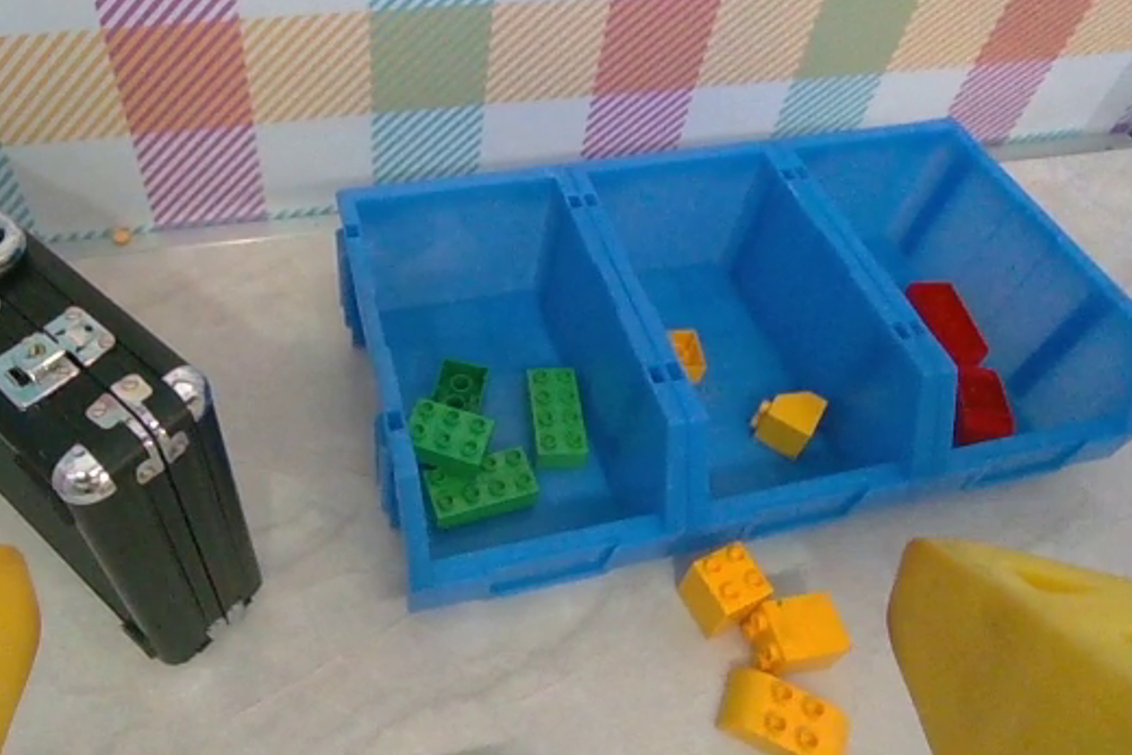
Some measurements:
The black case at (x=66, y=403) appears at a camera distance of 0.306 m.
Between the yellow lego at (x=723, y=584) and the blue tray, the one that lies farther from the camera is the blue tray.
The yellow lego at (x=723, y=584) is approximately 0.044 m in width.
